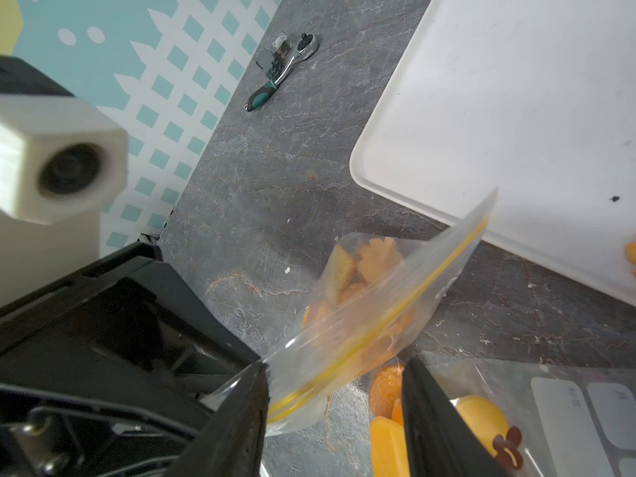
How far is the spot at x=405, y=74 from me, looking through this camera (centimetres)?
about 28.6cm
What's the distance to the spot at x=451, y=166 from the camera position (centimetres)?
about 23.2cm
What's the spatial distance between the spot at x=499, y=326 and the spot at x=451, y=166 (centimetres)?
about 12.8cm
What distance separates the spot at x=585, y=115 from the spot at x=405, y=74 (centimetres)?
about 16.7cm
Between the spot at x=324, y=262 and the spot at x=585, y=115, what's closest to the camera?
the spot at x=585, y=115
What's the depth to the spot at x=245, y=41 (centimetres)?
about 58.1cm
